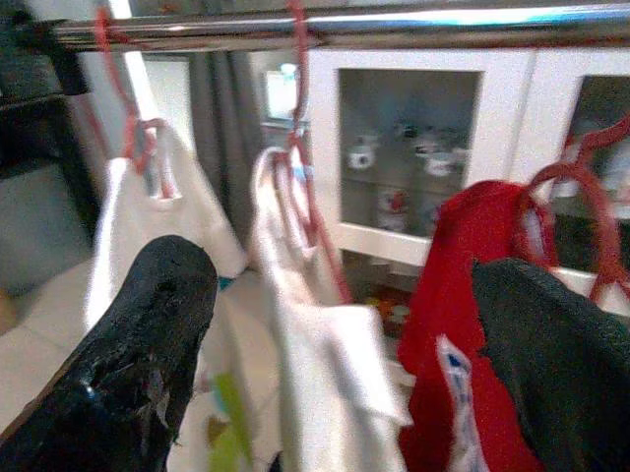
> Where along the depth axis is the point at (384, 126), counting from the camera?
From the viewpoint of this photo, the point at (384, 126) is 80.7 cm away.
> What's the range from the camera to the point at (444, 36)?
The image puts the point at (444, 36) at a depth of 19.0 cm.
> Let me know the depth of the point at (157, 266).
The image puts the point at (157, 266) at a depth of 8.0 cm.
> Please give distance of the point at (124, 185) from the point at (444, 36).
The distance separating the point at (124, 185) and the point at (444, 36) is roughly 25.4 cm.
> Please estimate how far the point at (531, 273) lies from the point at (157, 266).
The point at (157, 266) lies at a distance from the point at (531, 273) of about 7.7 cm.
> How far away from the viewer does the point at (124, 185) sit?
As far as I can tell, the point at (124, 185) is 31.8 cm from the camera.
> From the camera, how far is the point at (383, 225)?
The distance from the camera to the point at (383, 225) is 88.3 cm.
